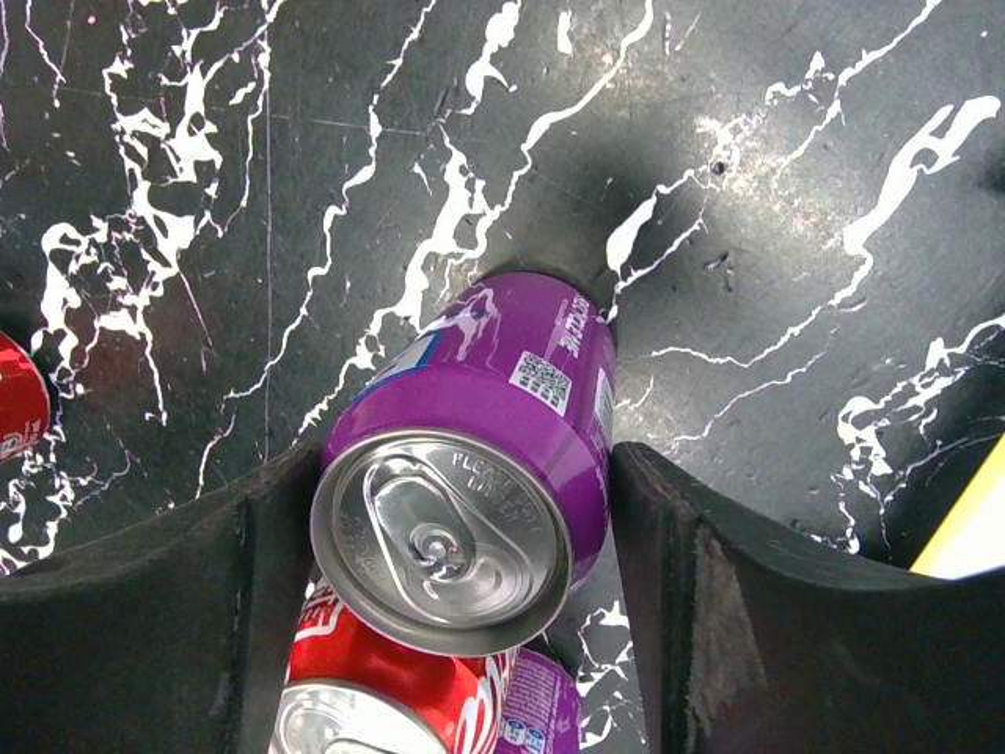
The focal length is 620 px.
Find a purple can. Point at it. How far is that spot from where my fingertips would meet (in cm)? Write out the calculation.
Where the fingertips would meet: at (470, 452), depth ≈ 14.9 cm
Purple can: at (459, 517), depth ≈ 12.3 cm
Ahead = object depth - fingertip depth = 12.3 - 14.9 = -2.6 cm
Right of the fingertips ≈ -0.1 cm
Down from the fingertips ≈ 1.0 cm
Distance = √(ahead² + right² + down²) = √((-2.6)² + (-0.1)² + 1.0²) = 2.8 cm
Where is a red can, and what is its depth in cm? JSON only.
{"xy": [361, 691], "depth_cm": 14.2}
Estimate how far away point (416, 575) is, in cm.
13.0
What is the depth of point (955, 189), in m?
0.180
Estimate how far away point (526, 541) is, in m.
0.123
